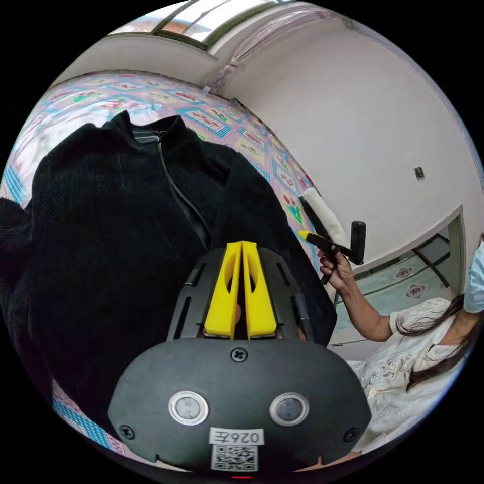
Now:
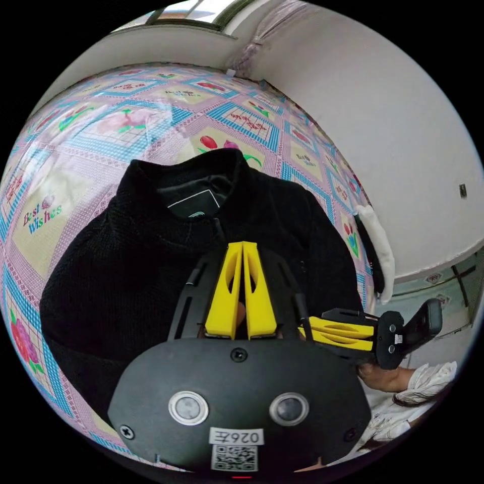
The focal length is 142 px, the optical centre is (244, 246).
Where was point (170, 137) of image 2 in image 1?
[145, 116]
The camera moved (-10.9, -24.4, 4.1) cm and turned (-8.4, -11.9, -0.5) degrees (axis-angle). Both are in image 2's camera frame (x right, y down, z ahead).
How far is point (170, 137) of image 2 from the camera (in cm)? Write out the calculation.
Match in image 1: (145, 116)
Lens distortion: too large to triangulate
Depth by eye: about 23.6 cm
